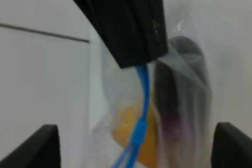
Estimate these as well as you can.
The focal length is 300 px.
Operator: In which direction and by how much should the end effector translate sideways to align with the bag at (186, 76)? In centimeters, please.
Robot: 5cm to the right to line up with the bag at (186, 76).
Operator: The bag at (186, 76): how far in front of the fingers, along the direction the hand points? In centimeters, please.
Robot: The bag at (186, 76): 13cm.
